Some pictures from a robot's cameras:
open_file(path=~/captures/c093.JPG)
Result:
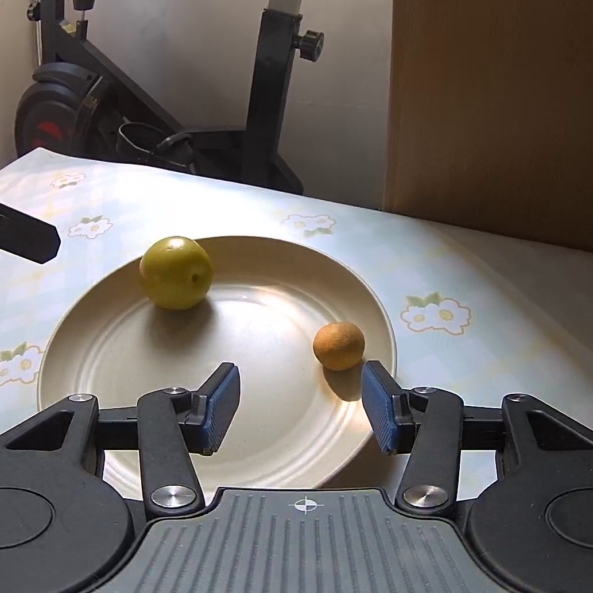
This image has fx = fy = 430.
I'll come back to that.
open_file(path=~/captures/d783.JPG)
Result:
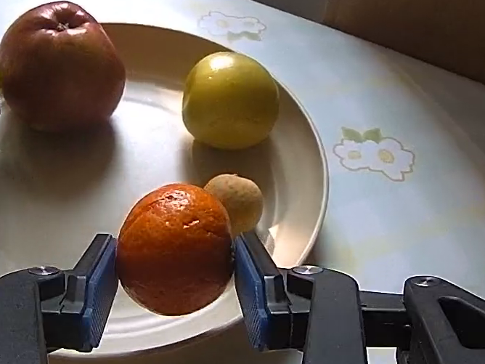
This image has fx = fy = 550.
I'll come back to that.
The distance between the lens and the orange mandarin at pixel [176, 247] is 4.9 inches.
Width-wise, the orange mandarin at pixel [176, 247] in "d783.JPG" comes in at 1.1 inches.
